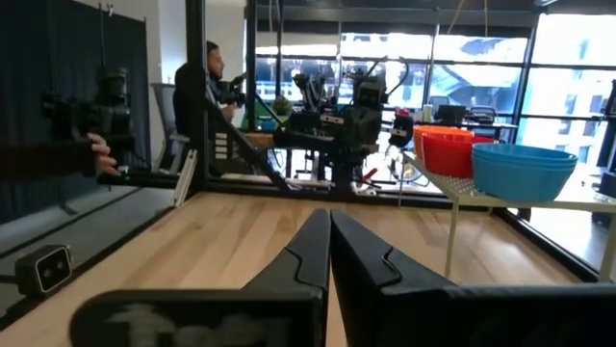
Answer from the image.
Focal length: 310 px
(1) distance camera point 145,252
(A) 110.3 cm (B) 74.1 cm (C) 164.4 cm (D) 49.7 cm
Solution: (D) 49.7 cm
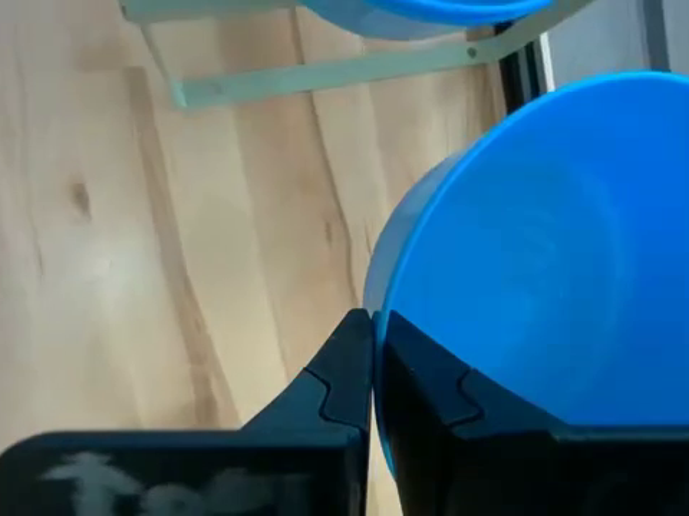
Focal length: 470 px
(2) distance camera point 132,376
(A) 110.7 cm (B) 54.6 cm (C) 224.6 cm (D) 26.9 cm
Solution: (D) 26.9 cm
